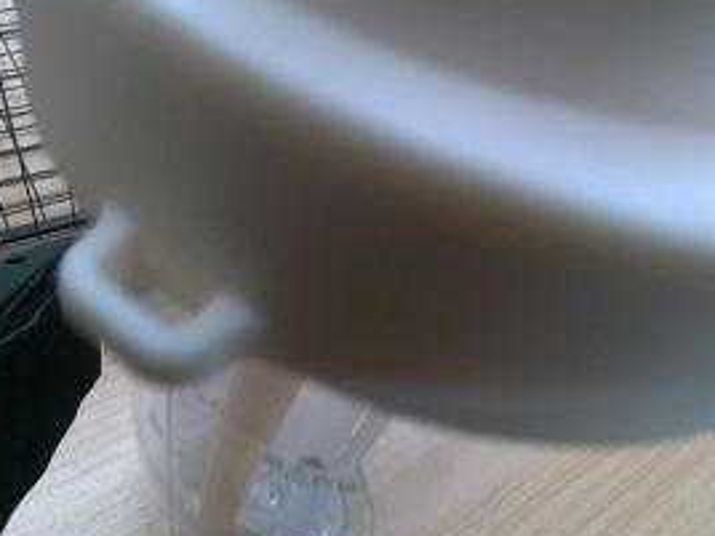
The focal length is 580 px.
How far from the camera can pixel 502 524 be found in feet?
0.620

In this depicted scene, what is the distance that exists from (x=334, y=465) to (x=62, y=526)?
0.079m

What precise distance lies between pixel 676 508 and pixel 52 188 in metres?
0.256

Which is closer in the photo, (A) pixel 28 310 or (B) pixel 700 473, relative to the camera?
(A) pixel 28 310

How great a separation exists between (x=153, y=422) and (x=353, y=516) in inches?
2.63

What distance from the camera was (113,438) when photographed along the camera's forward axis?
172mm

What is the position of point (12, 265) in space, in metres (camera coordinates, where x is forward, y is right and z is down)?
(0.071, -0.044, 0.000)

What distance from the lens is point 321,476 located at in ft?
0.593

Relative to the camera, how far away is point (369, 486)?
0.184m

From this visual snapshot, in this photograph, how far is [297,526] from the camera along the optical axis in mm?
171

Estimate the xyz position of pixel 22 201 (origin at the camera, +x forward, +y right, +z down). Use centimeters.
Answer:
(21.0, -12.7, -2.5)

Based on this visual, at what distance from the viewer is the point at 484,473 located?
19.6 centimetres

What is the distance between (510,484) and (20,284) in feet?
0.570

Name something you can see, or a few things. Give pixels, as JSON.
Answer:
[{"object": "lid", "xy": [500, 129]}]

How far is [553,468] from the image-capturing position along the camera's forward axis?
0.206 m

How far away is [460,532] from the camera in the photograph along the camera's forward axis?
18.3 cm
